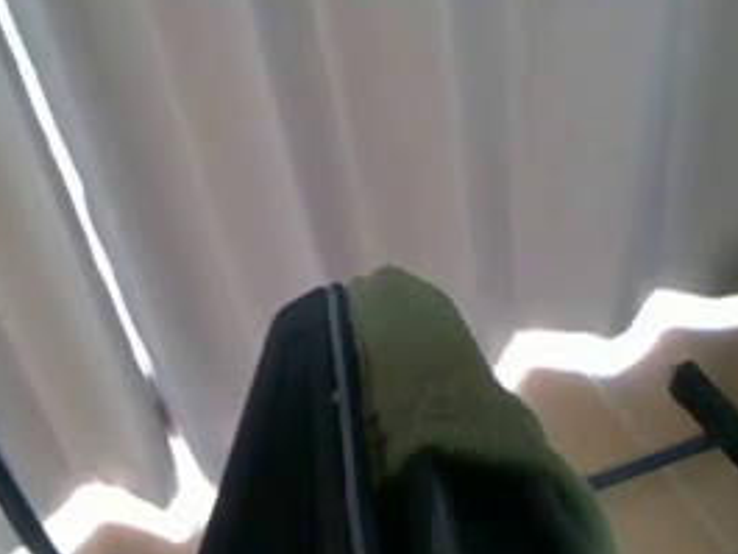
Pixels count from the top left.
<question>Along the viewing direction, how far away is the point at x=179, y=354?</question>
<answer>1005 millimeters</answer>
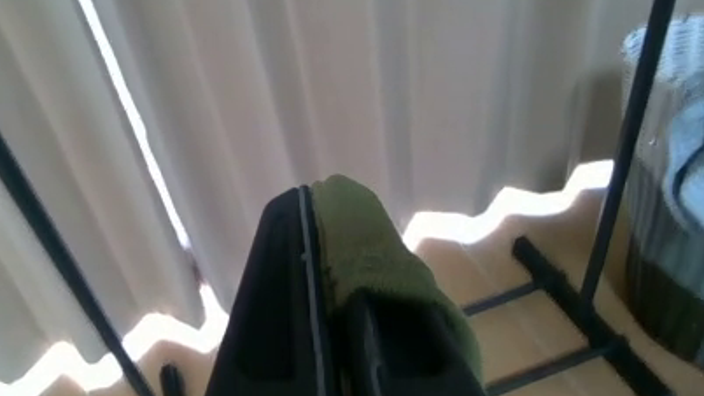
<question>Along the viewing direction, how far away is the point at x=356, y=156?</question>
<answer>1047 millimeters</answer>
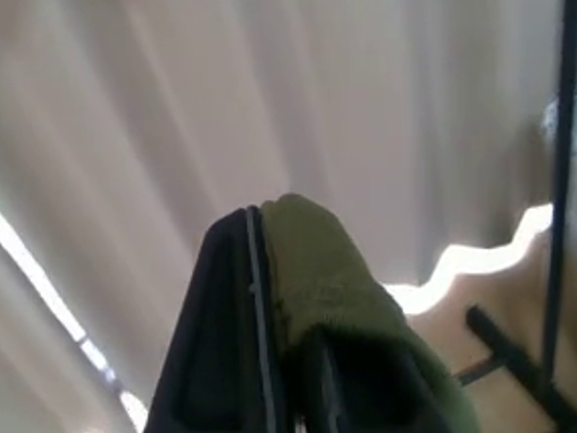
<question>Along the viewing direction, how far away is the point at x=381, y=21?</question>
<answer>920 millimeters</answer>
